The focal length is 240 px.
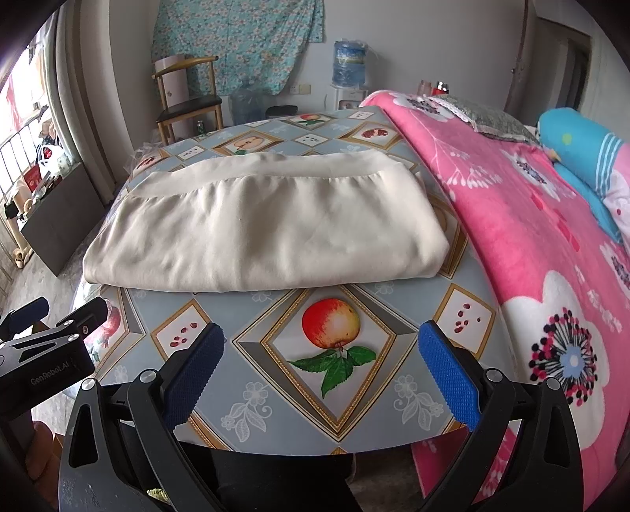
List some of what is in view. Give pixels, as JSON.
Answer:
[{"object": "blue pillow", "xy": [583, 154]}, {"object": "pink flowered blanket", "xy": [532, 236]}]

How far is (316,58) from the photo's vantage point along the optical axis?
1.440 metres

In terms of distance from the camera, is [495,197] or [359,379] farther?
[495,197]

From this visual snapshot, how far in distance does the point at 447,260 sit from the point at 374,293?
0.107m

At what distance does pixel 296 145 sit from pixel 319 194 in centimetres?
26.4

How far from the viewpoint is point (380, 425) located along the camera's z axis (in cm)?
15.6

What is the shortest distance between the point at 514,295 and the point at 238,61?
2.109 metres

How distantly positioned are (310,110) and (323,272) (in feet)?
6.734

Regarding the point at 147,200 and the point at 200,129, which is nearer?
the point at 147,200

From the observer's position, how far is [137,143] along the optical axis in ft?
4.070

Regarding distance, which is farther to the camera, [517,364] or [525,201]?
[525,201]

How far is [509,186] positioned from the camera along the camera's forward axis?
0.375 m

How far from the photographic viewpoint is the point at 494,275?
26.9 cm

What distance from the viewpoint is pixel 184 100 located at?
4.503 ft

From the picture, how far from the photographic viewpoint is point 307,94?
1.686 meters

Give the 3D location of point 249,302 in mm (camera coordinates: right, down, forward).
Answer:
(-71, 43, 227)

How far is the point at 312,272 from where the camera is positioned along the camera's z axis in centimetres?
22.3

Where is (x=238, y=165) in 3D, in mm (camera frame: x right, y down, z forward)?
(-124, -136, 321)
